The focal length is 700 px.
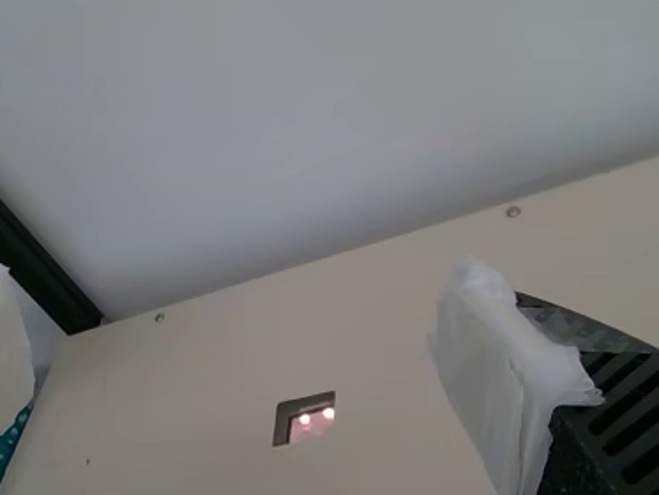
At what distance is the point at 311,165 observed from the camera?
2.612 ft

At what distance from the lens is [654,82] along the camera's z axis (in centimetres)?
72.0

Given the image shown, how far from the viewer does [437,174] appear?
796 millimetres

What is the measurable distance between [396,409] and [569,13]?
400 mm

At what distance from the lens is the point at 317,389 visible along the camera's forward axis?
66.9 cm

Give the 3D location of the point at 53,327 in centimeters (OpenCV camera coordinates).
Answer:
(-38.9, 11.2, 94.4)

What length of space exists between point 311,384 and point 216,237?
271 millimetres

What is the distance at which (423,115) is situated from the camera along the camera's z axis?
753 mm

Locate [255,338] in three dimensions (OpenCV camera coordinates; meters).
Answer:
(-0.083, 0.101, 0.761)

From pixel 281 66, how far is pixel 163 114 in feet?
0.47

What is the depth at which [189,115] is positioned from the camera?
765mm

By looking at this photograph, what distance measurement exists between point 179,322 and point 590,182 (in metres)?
0.49

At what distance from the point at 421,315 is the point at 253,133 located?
0.27 meters

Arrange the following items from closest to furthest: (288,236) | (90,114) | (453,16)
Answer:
(453,16) → (90,114) → (288,236)

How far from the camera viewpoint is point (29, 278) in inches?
34.53

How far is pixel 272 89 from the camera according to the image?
742 millimetres

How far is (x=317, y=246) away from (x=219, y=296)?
135mm

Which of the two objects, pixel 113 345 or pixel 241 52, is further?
pixel 113 345

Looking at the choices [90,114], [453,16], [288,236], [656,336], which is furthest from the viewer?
[288,236]

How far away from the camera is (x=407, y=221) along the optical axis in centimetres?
83.6

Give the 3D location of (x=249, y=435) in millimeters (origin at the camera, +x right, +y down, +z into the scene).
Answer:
(-78, 183, 660)

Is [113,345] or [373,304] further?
[113,345]
